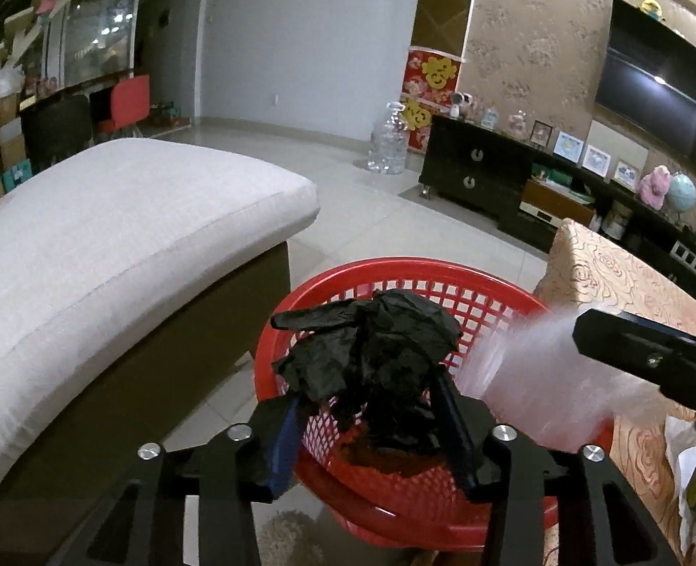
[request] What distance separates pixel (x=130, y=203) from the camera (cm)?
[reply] 34 cm
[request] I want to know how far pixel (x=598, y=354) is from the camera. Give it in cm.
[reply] 9 cm
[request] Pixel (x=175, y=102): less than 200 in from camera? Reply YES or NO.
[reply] YES
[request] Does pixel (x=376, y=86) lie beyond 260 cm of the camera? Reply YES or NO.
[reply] NO
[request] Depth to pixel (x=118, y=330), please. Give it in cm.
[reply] 25 cm
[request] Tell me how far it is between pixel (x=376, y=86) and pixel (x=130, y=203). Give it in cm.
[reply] 190 cm
